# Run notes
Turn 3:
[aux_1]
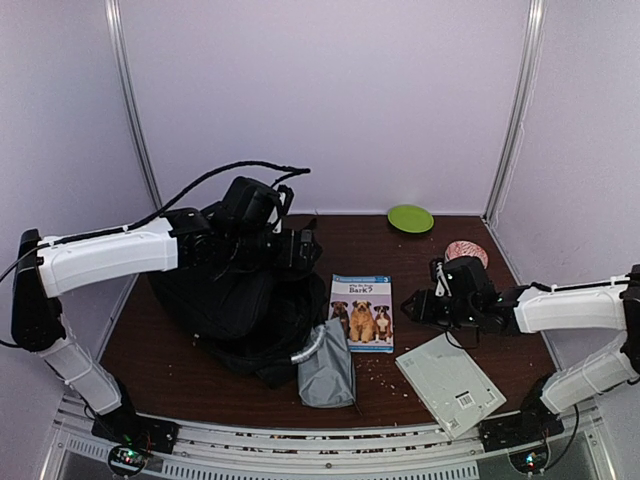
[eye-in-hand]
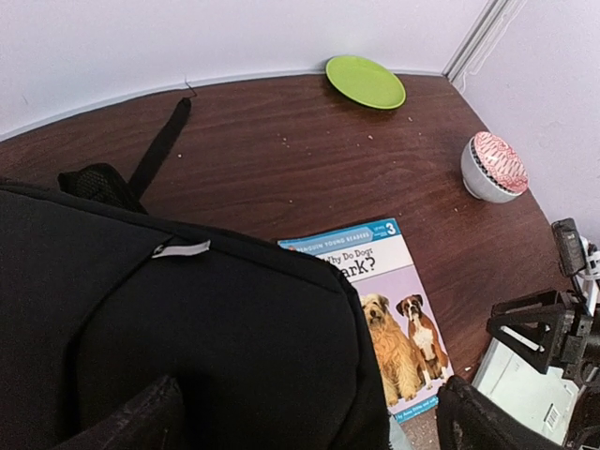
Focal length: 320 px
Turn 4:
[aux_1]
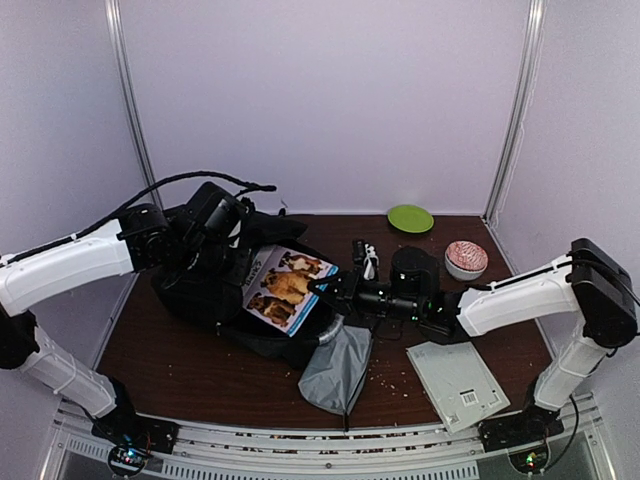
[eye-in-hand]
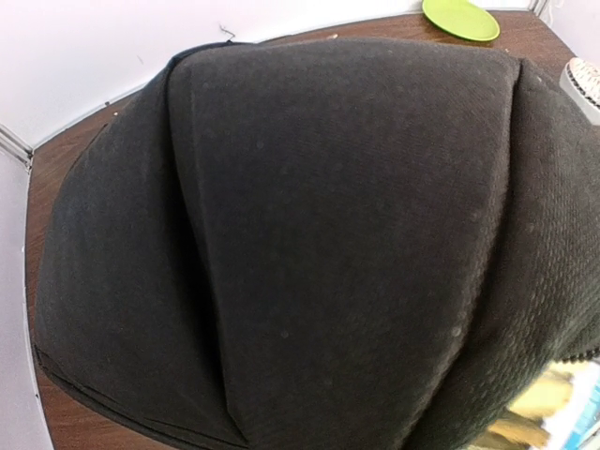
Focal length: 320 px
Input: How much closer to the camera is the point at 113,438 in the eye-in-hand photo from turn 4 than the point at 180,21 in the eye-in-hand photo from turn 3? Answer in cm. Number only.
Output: 8.0
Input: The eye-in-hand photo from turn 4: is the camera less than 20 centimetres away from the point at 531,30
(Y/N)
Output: N
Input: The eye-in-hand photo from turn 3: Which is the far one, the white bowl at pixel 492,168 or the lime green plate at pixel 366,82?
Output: lime green plate
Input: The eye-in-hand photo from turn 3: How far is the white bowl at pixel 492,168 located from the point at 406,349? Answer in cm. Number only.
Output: 29.9
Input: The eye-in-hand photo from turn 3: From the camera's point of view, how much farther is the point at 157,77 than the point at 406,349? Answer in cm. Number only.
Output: 9.4
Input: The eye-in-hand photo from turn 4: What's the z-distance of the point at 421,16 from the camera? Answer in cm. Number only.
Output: 46.0
